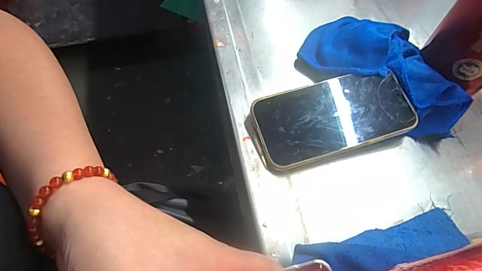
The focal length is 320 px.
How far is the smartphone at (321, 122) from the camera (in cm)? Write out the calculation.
Edges: (253, 142), (407, 98)
Real span across the line of sight ≈ 16.0 cm
Apparent span = √((407 − 253)² + (142 − 98)²) = 160 px
Depth = focal length × real span ÷ apparent span = 320 × 16.0 ÷ 160 = 32.0 cm
